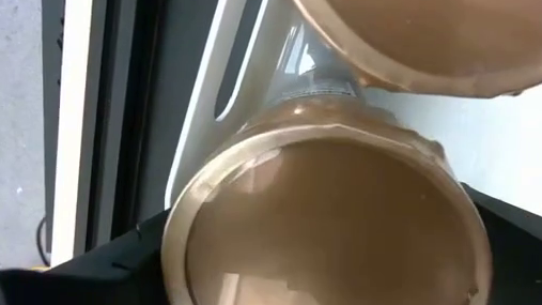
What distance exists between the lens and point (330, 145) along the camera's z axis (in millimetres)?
62

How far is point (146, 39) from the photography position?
0.165 m

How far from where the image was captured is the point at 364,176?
6.3 centimetres

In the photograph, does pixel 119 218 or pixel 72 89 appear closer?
pixel 72 89

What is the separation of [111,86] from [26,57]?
1.206m

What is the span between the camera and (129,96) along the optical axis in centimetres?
16.5

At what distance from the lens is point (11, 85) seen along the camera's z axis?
115.9 cm

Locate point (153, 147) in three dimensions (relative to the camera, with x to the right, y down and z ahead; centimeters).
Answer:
(-6.2, -0.3, 19.1)

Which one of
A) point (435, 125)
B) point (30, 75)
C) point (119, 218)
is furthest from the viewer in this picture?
point (30, 75)

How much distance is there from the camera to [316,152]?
6.3 centimetres

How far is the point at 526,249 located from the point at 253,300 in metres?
0.057

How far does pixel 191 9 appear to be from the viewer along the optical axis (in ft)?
0.545

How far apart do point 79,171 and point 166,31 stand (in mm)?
78

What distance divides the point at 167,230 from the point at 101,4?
4.78 inches

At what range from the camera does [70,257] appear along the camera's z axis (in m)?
0.188

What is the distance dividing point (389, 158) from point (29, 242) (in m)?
1.592

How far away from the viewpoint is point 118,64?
0.514 feet

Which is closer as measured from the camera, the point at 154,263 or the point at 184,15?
the point at 154,263

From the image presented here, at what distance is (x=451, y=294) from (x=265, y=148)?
0.048 metres

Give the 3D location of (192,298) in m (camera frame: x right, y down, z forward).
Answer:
(-0.016, 0.030, 0.073)

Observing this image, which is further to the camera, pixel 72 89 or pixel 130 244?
pixel 72 89

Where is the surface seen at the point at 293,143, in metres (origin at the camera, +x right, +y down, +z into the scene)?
(0.004, -0.002, 0.063)

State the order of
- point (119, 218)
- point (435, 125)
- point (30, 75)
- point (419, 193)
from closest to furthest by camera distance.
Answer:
point (419, 193)
point (435, 125)
point (119, 218)
point (30, 75)
